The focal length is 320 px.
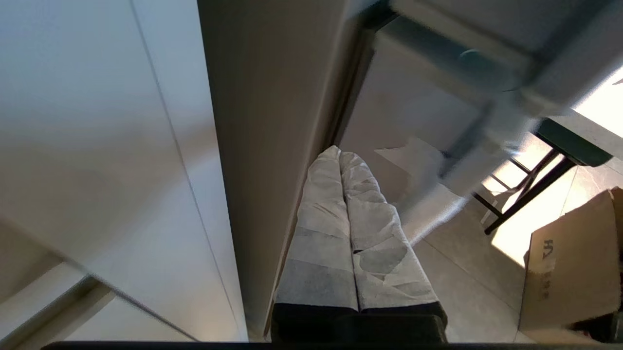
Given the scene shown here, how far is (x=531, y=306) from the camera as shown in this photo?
122.2 cm

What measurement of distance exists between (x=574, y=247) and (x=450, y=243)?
41.5 cm

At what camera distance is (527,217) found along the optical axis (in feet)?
4.598

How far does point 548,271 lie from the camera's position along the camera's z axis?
1224 mm

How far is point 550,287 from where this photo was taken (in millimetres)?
1182

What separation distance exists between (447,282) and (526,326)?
13.03 inches

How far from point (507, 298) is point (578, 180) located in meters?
0.773

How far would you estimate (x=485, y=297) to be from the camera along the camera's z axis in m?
1.207

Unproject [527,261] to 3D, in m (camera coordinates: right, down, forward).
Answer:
(0.907, 0.341, 1.308)

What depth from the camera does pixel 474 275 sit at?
124.8 centimetres

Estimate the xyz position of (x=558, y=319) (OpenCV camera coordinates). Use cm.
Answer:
(87.0, 48.7, 109.9)

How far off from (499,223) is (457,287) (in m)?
0.351

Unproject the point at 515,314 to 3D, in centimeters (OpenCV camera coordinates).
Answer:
(77.7, 50.6, 118.6)

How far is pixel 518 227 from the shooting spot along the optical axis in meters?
1.372

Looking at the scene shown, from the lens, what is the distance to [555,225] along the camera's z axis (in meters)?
1.298

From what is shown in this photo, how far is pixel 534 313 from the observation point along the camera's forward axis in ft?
3.940

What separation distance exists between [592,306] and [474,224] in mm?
462
